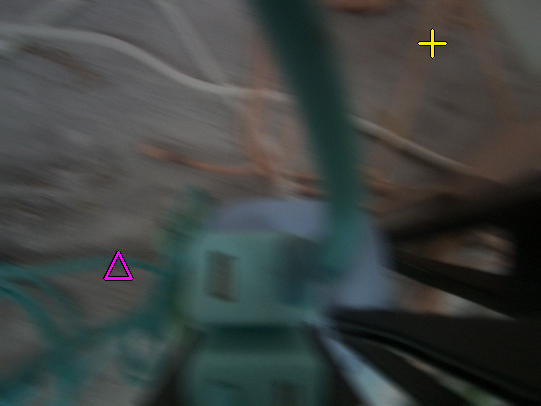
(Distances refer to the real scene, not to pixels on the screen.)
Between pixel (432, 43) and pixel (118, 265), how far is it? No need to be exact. About 25 cm.
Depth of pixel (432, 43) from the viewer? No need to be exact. About 17 cm.
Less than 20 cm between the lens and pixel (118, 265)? Yes.
